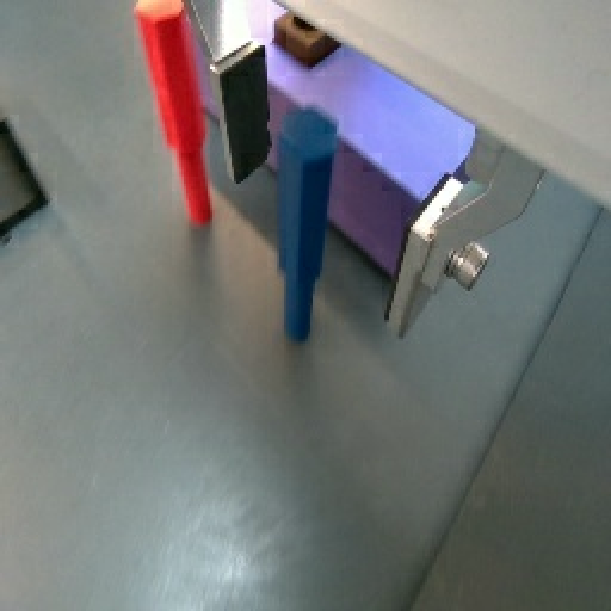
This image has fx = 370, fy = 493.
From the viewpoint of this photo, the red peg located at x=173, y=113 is 184 mm away.
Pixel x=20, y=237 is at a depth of 231 mm.
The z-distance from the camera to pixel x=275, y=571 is 160 mm.
